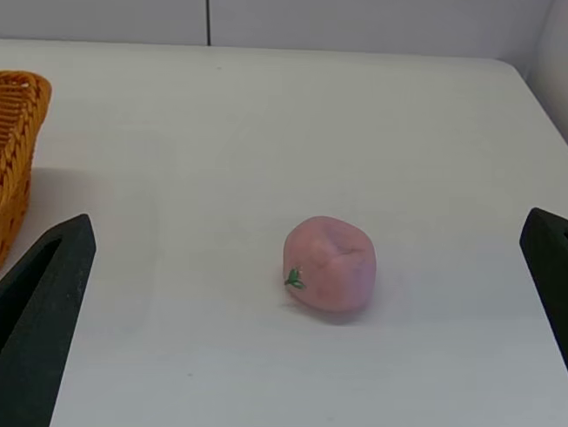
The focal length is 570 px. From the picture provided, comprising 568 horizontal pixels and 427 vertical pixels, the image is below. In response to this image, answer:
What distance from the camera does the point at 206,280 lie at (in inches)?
15.60

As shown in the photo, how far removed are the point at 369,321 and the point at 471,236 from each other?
13.7 centimetres

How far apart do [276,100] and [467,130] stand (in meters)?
0.199

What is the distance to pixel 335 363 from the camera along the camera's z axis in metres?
0.355

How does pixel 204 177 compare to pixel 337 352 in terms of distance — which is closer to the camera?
pixel 337 352

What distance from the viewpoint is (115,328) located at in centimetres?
35.2

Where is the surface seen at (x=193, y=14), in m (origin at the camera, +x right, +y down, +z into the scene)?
(-0.104, -0.226, 0.648)

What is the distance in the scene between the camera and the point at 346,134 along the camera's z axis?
568 millimetres

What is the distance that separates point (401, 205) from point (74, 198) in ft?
0.896

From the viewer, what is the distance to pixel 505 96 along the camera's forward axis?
686mm

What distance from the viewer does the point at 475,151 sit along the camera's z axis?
0.577 metres

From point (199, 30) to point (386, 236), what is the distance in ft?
1.161

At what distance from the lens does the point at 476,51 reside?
27.74 inches

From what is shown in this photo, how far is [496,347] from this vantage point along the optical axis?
0.385 meters

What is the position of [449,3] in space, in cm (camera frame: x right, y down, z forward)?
(18.2, -23.2, 66.2)

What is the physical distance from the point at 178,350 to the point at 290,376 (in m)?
0.071

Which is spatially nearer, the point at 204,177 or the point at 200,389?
the point at 200,389

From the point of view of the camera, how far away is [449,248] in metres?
0.458

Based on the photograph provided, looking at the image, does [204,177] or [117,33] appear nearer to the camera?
[204,177]

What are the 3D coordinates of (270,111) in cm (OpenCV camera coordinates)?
(-1.5, -10.2, 58.7)

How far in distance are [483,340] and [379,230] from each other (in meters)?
0.119

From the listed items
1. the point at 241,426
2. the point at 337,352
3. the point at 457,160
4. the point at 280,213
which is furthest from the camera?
the point at 457,160

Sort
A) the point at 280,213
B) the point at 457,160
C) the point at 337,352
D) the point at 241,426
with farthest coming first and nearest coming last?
1. the point at 457,160
2. the point at 280,213
3. the point at 337,352
4. the point at 241,426
